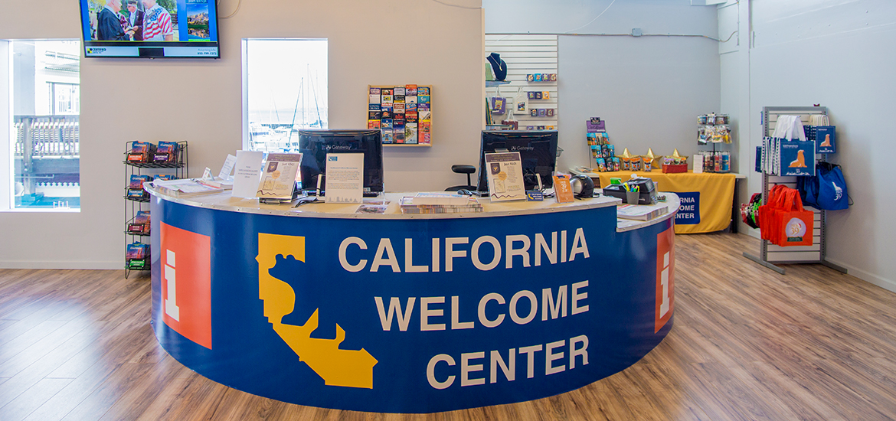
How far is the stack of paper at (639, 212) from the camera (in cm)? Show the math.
Endpoints: (617, 212), (667, 212)
True size ~ 29.9 cm
Size in pixels = 667 - 617 = 50 px
Focal length ~ 510 px
Distance from the camera = focal length * true size / size in pixels = 510 * 29.9 / 50 = 305.0 cm
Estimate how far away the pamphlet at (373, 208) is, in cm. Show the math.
Endpoints: (356, 212), (390, 201)
True size ~ 17.3 cm
Size in pixels = sqrt((390 - 356)**2 + (212 - 201)**2) = 36 px
Distance from the camera = focal length * true size / size in pixels = 510 * 17.3 / 36 = 245.1 cm
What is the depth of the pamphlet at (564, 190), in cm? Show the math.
Endpoints: (560, 173), (565, 202)
True size ~ 15.6 cm
Size in pixels = sqrt((565 - 560)**2 + (202 - 173)**2) = 29 px
Distance from the camera = focal length * true size / size in pixels = 510 * 15.6 / 29 = 274.3 cm
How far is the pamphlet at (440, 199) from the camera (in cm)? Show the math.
Endpoints: (412, 198), (469, 199)
True size ~ 27.0 cm
Size in pixels = sqrt((469 - 412)**2 + (199 - 198)**2) = 57 px
Distance from the camera = focal length * true size / size in pixels = 510 * 27.0 / 57 = 241.6 cm
